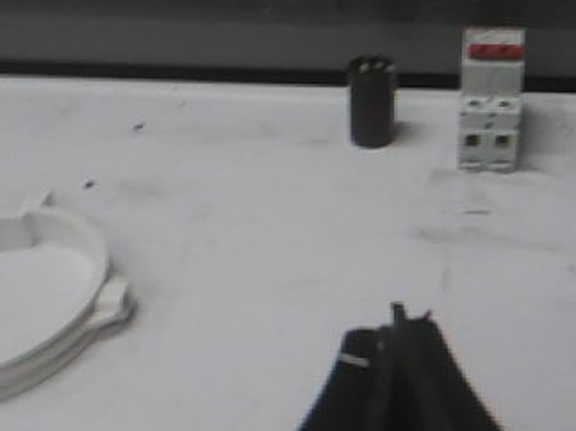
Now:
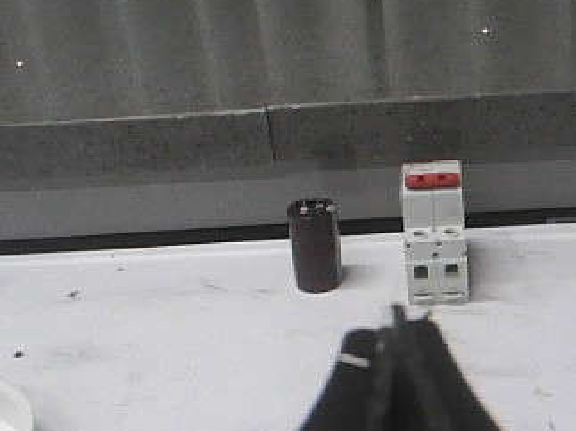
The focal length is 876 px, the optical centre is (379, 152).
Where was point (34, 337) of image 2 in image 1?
[104, 168]
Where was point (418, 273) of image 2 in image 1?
[469, 141]
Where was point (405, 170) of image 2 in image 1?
[468, 35]
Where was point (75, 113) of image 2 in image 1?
out of view
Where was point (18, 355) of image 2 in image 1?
[89, 185]
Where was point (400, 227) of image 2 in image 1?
[457, 87]
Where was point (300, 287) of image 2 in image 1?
[354, 142]
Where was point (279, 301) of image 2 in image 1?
[332, 154]
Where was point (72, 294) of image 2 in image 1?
[138, 127]
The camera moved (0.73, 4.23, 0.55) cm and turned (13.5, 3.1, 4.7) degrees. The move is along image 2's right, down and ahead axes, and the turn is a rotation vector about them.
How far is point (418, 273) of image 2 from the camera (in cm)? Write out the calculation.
Match in image 1: (469, 141)
Lens distortion: small
Corrected for the turn = (469, 141) rotated by (-13.5, -3.1, -4.7) degrees = (430, 344)
Shift in y = 344 - 273 = 71 px
Pixels from centre = 344 - 152 = 192 px
Depth = (focal length * move down - pixels from centre * move ahead) / shift = (876 * 4.23 - 192 * 0.55) / 71 = (3705.48 - 105.6) / 71 = 3599.88 / 71 = 50.7 cm
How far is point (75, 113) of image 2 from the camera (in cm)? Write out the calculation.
Match in image 1: out of view, so can't triangulate
Depth by eye ~ 59.8 cm
